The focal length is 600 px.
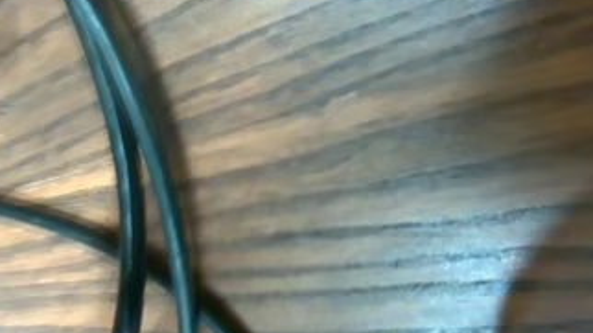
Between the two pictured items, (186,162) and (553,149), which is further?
(186,162)

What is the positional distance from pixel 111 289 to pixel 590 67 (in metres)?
0.10

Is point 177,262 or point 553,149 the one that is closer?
point 553,149

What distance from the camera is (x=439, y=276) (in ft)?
0.34

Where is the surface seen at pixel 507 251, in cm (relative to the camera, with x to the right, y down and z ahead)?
(3.3, 1.3, 9.8)

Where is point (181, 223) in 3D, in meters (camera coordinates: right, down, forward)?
(-0.022, 0.011, 0.114)

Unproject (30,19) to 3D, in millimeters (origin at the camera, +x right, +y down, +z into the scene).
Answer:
(-50, -28, 108)

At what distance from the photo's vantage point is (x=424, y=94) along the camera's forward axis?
9.2cm

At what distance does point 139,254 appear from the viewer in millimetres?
119

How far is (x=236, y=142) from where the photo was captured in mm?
106

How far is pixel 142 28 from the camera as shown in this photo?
4.01 inches

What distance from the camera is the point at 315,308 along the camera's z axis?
0.12 meters

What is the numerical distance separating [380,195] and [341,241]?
1.2cm

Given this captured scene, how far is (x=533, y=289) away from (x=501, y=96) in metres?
0.03

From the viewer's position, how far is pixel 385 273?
10.7 centimetres

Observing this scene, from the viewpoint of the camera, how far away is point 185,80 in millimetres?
104

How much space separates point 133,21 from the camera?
0.334 feet

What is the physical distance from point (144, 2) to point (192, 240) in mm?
47

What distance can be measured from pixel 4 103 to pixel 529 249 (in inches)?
4.05

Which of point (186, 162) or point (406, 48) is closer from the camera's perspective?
point (406, 48)

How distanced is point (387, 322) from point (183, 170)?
4.7 cm
